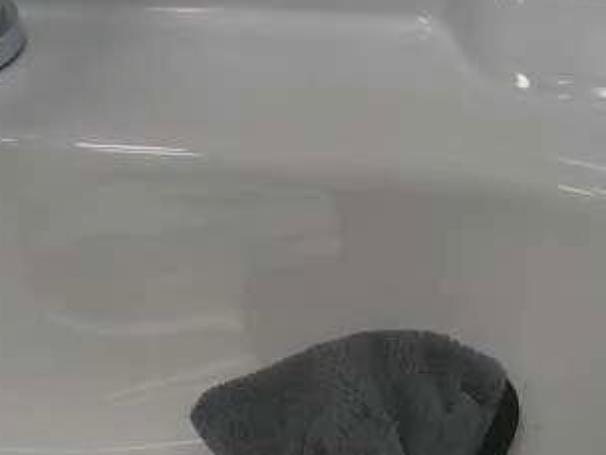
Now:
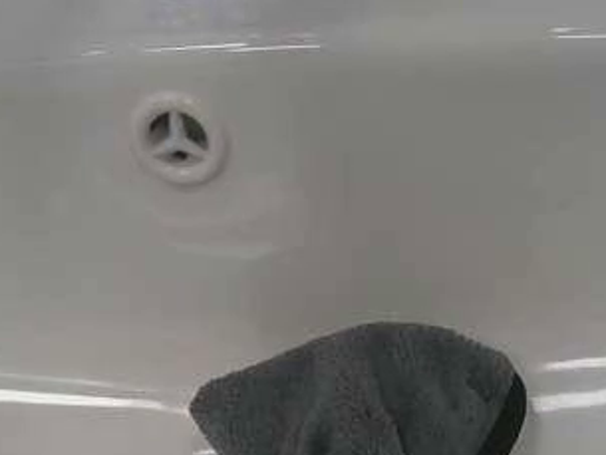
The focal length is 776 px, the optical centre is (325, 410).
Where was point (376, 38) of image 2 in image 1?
[82, 145]
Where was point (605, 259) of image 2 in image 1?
[291, 344]
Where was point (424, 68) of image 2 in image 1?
[122, 173]
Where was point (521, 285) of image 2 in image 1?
[224, 363]
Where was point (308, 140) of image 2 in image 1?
[28, 225]
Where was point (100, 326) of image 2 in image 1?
out of view
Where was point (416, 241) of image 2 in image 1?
[130, 319]
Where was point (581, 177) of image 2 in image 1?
[263, 274]
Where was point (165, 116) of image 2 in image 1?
out of view
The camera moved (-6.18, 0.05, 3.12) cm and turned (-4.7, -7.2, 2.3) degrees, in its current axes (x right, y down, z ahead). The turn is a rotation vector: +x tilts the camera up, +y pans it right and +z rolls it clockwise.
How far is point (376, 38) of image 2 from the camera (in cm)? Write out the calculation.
In image 1: (82, 145)
Lens distortion: small
With the camera's turn undone = (82, 145) rotated by (4.7, 7.2, -2.3) degrees = (168, 90)
Shift in x = 168 - 376 = -208 px
Pixels from centre = 168 - 325 = -157 px
Depth = (focal length * move right - pixels from centre * move ahead) / shift = (776 * (-6.18) - (-157) * 3.12) / (-208) = (-4795.68 - (-489.84)) / (-208) = -4305.84 / (-208) = 20.7 cm
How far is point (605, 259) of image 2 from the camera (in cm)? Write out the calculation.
In image 1: (291, 344)
Lens distortion: small
With the camera's turn undone = (291, 344) rotated by (4.7, 7.2, -2.3) degrees = (385, 278)
Shift in x = 385 - 605 = -220 px
Pixels from centre = 385 - 325 = 60 px
Depth = (focal length * move right - pixels from centre * move ahead) / shift = (776 * (-6.18) - 60 * 3.12) / (-220) = (-4795.68 - 187.2) / (-220) = -4982.88 / (-220) = 22.6 cm
